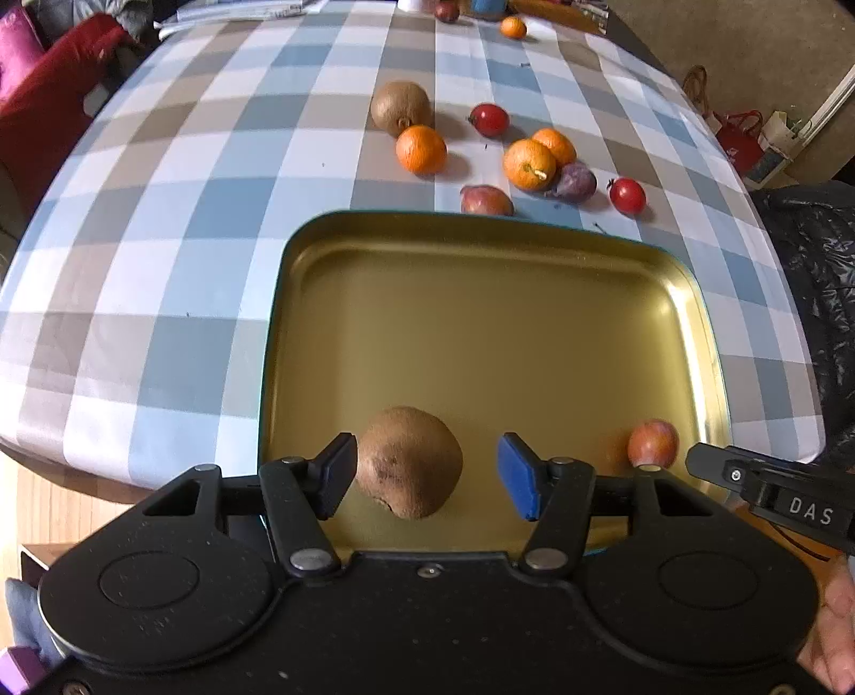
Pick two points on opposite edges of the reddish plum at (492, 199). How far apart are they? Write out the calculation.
True size ~ 3.7 cm
Edge pixels: (460, 198), (512, 201)
Apparent size = sqrt((512 - 460)**2 + (201 - 198)**2) = 52 px
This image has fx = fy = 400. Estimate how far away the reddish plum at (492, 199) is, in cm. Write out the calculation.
Distance = focal length * true size / apparent size = 400 * 3.7 / 52 = 28.5 cm
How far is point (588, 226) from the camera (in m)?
0.310
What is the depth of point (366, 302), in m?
0.250
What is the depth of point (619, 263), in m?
0.287
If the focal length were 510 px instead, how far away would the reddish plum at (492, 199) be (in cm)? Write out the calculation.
Distance = focal length * true size / apparent size = 510 * 3.7 / 52 = 36.3 cm
